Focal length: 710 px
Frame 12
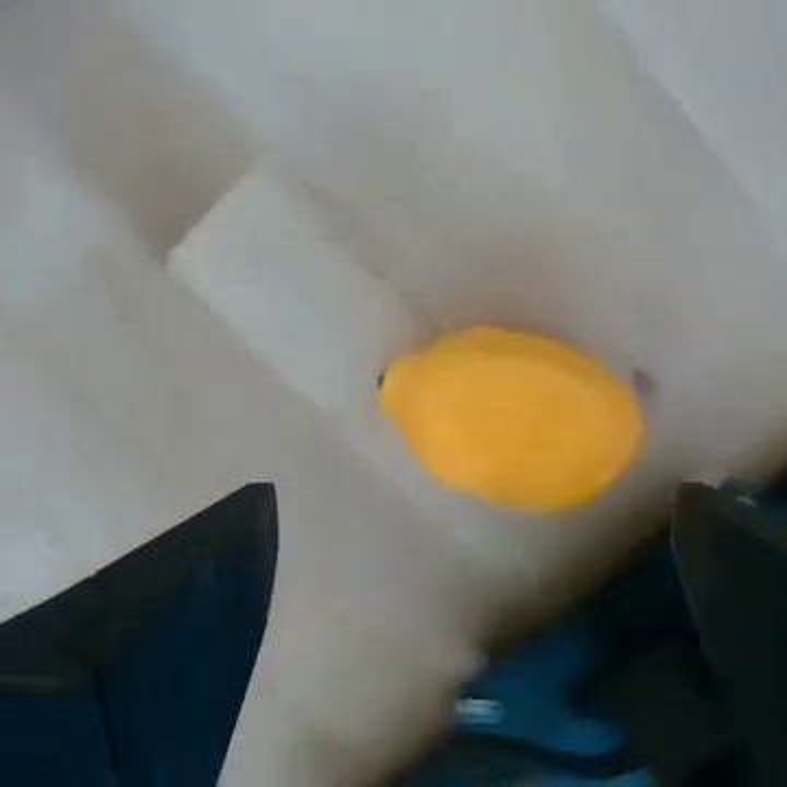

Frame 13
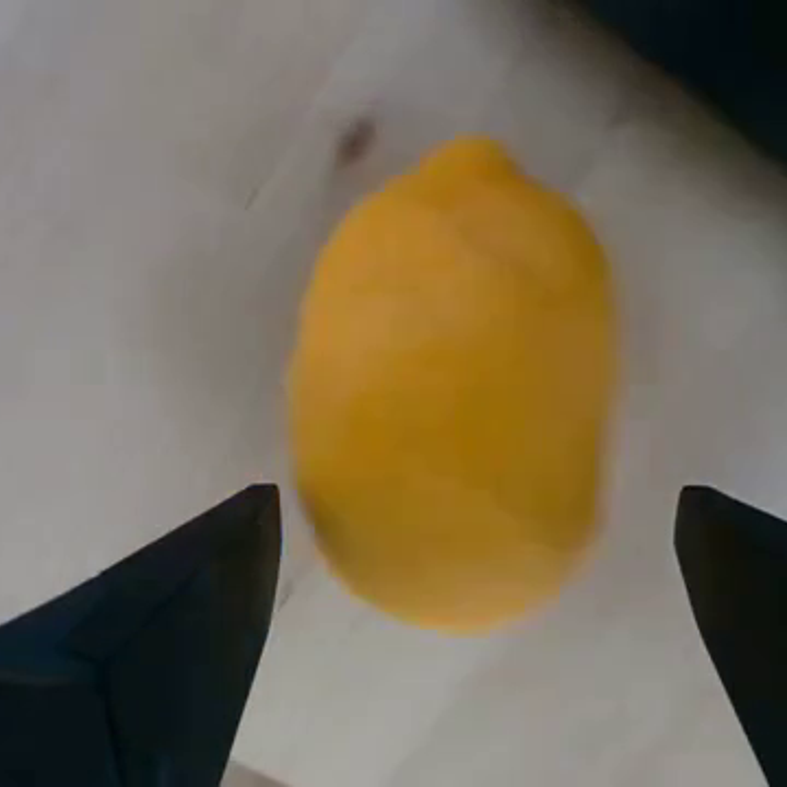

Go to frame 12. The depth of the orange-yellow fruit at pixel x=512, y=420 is 7.2 in.
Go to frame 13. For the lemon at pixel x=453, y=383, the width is 1.9 in.
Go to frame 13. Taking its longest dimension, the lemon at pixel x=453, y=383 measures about 2.9 in.
